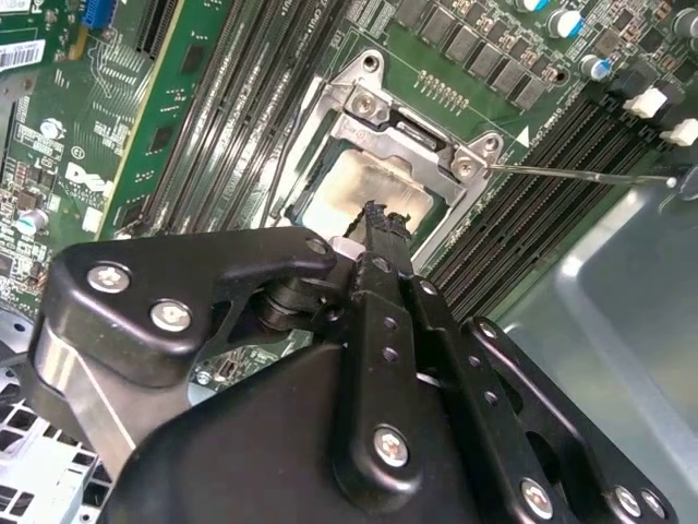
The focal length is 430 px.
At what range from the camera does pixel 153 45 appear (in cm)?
14.1

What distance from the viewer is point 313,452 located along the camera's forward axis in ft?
0.206

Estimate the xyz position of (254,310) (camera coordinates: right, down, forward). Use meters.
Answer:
(-0.023, 0.013, 0.109)

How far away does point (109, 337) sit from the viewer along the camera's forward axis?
0.209 feet

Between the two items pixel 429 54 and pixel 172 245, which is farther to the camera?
pixel 429 54

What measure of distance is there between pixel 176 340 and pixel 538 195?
0.521 feet

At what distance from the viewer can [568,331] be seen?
0.178m

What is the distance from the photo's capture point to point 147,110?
0.131 metres

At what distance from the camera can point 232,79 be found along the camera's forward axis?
0.505 feet

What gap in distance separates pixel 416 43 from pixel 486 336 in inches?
4.03

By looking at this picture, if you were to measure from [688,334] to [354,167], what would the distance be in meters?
0.126

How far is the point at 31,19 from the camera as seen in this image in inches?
4.48

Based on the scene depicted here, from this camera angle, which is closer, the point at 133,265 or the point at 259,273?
the point at 133,265

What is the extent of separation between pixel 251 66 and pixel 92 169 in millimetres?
80

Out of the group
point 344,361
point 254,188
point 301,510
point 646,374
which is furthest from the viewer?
point 254,188

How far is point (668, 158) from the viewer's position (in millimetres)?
169

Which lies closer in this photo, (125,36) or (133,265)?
(133,265)

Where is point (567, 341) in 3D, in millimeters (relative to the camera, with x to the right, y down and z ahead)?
(90, 33, 176)

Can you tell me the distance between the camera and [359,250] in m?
0.136

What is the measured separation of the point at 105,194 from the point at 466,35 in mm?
153

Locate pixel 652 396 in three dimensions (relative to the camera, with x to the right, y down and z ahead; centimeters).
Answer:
(9.8, 4.4, 13.7)

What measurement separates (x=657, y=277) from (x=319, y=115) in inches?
5.43

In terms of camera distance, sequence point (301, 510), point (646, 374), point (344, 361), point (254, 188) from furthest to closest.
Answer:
point (254, 188), point (646, 374), point (344, 361), point (301, 510)
